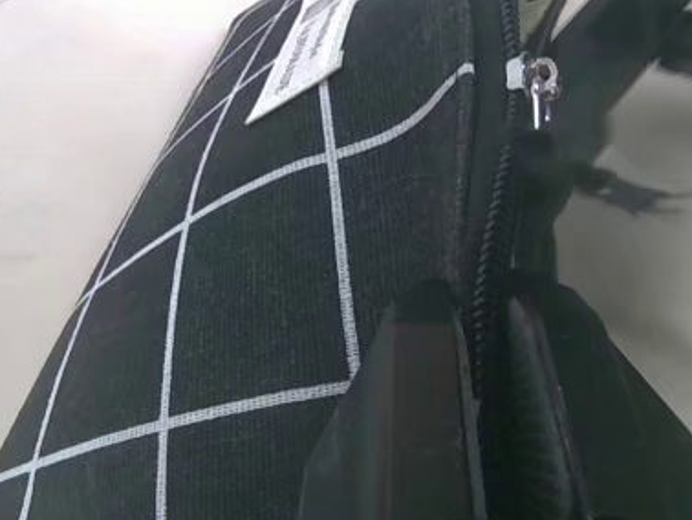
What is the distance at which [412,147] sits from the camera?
112mm

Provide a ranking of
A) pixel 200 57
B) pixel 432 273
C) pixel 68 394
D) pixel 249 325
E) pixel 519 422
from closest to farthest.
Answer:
pixel 519 422 < pixel 432 273 < pixel 249 325 < pixel 68 394 < pixel 200 57

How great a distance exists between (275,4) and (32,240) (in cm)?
9.9

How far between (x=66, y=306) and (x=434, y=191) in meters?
0.121

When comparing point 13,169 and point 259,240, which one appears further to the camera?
point 13,169

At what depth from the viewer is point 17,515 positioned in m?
0.139

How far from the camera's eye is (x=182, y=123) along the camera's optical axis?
0.220m

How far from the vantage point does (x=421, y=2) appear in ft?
0.430

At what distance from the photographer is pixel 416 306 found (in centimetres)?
8.1

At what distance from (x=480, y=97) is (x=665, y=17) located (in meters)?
0.074

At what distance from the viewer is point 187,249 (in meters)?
0.143

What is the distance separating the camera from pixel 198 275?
0.136 m

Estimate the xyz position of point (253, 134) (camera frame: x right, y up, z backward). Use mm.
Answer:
(-19, 26, -153)

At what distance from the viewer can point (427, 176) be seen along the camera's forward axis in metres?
0.106

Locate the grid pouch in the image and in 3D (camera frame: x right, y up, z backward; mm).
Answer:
[321, 262], at (-4, 0, -116)

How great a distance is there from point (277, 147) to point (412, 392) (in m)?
0.085

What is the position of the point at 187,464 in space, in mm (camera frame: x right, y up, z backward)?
(-24, -32, -115)

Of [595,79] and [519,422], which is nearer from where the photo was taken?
[519,422]
